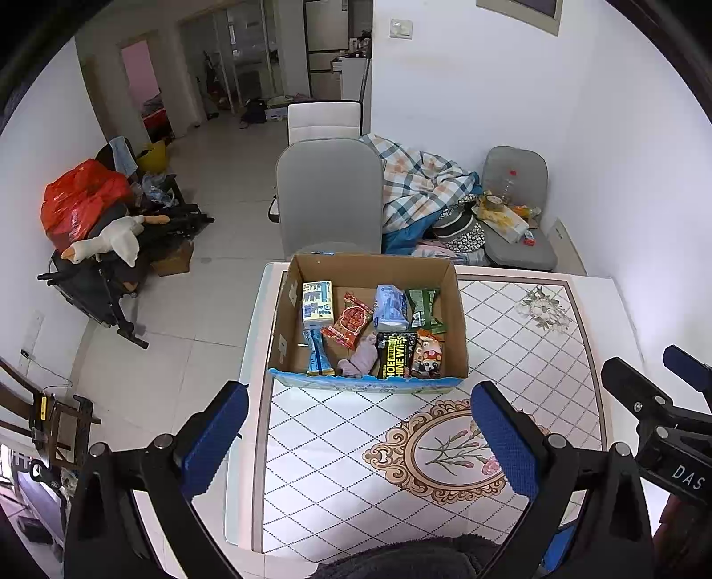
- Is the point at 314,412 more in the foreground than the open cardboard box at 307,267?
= Yep.
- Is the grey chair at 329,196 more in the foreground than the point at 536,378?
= Nope.
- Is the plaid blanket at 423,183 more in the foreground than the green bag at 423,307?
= Nope.
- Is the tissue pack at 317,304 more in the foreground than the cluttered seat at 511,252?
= Yep.
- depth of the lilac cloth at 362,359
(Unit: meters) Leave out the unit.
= 0.489
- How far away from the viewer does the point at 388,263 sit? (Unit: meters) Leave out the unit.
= 0.551
